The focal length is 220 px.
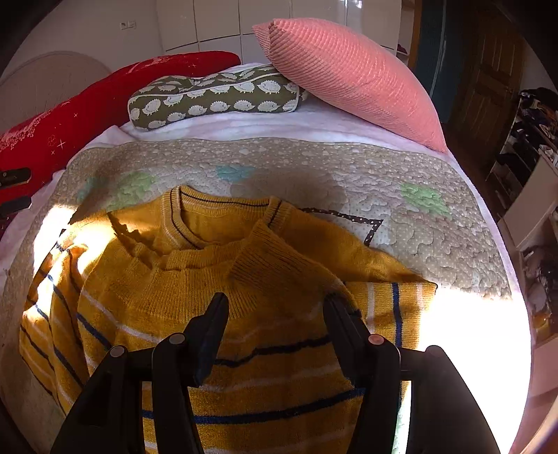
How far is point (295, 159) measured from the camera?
27.7cm

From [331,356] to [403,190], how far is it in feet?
0.726

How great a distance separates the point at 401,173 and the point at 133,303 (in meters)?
0.351

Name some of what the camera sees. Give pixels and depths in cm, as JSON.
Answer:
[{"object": "quilt", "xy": [419, 210], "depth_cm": 20.7}, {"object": "sweater", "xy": [209, 286], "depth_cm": 14.7}, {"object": "hedgehog-print pillow", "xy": [213, 101], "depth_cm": 35.9}]

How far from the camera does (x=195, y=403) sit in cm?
9.4

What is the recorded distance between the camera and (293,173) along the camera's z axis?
0.253 meters

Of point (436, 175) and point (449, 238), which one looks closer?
point (449, 238)

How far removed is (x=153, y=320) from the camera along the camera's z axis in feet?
0.420

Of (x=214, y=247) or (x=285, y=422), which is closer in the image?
(x=285, y=422)

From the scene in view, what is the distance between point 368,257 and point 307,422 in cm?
12.9

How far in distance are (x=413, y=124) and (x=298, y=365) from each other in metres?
0.417

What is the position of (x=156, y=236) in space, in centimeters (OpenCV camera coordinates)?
(-12.4, -0.5, 19.9)

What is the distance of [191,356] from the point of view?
67 mm

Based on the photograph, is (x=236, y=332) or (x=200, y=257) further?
(x=200, y=257)

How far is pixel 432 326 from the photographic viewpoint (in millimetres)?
137

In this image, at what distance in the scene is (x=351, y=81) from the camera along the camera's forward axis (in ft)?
0.758

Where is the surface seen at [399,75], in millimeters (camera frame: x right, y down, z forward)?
(201, -266, 224)

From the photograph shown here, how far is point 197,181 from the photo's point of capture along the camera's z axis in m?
0.245
